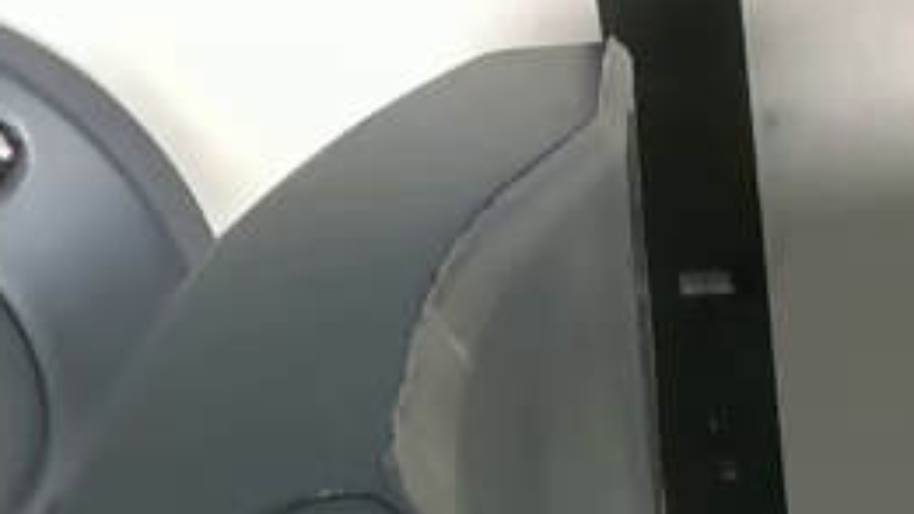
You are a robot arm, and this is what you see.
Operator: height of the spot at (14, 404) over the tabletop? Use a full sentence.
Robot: The spot at (14, 404) is 0.028 m above the tabletop.
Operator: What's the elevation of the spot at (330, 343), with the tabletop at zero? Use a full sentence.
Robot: Relative to the tabletop, the height of the spot at (330, 343) is 0.111 m.
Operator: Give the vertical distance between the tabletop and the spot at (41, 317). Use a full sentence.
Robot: The spot at (41, 317) is 0.020 m above the tabletop.
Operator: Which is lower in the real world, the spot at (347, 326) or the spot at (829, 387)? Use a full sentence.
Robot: The one that's lower is the spot at (829, 387).
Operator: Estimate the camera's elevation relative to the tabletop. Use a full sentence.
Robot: The camera is 0.185 m above the tabletop.
